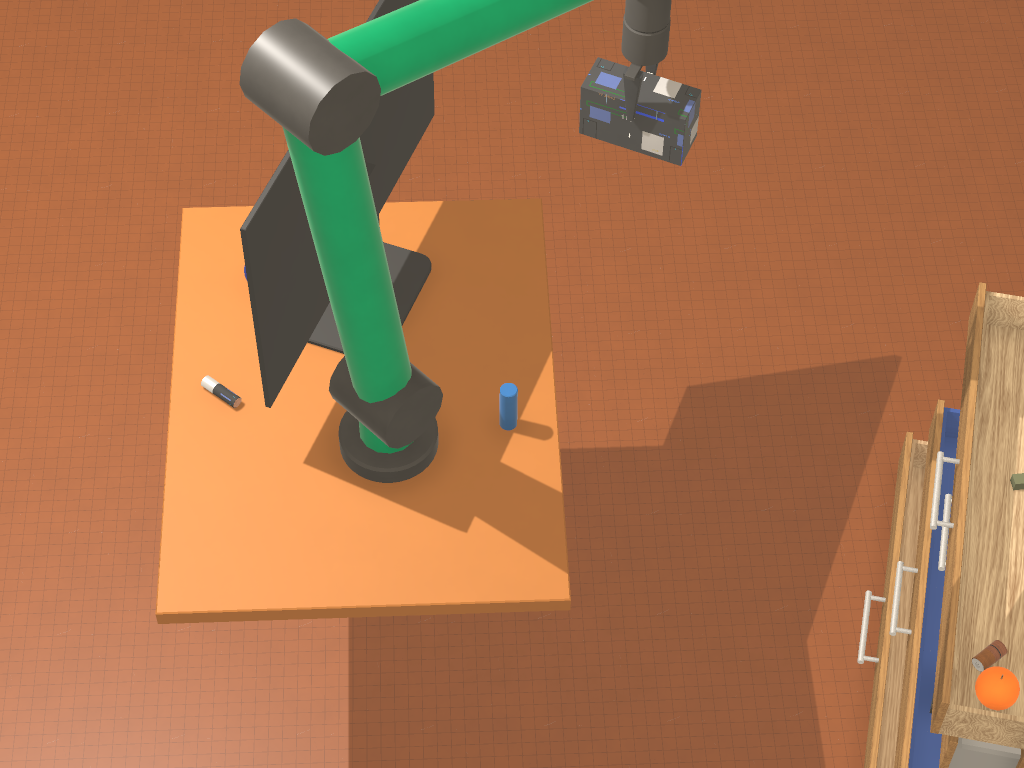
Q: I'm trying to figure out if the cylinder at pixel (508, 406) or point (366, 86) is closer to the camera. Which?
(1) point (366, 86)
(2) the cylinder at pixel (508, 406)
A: 1
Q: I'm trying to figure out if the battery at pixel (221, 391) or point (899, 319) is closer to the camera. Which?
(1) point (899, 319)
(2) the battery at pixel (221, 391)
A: 2
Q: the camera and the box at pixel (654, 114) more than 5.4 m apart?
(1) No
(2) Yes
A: 1
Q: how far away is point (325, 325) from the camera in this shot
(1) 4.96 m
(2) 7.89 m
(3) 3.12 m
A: 3
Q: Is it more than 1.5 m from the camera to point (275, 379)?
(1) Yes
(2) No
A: 1
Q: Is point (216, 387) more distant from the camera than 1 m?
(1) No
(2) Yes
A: 2
